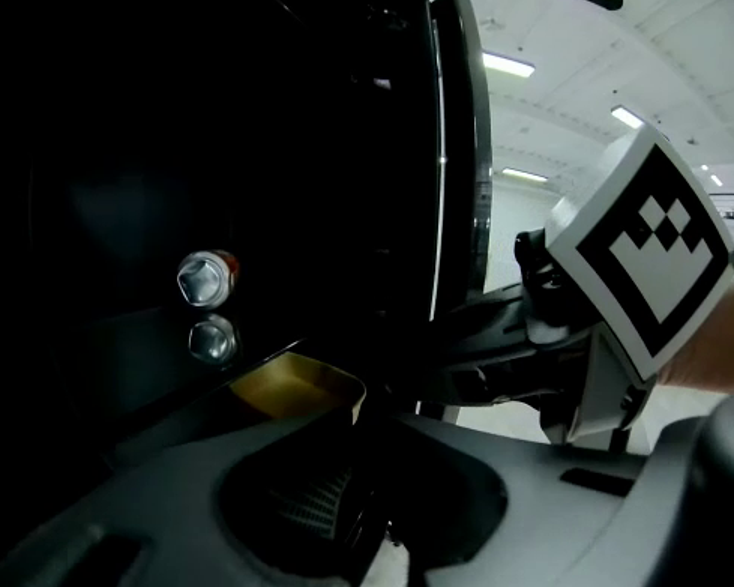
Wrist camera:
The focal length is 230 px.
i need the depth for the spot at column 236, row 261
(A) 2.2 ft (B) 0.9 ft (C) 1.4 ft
B

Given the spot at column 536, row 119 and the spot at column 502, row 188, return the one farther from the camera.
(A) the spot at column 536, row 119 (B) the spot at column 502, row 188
B

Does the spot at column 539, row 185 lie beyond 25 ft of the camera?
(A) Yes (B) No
B

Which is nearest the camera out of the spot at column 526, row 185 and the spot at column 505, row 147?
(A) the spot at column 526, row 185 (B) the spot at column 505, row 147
B

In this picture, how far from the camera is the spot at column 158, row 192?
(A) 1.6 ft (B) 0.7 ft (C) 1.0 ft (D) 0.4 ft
B

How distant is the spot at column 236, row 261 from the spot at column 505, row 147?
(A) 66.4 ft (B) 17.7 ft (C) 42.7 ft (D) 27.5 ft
B

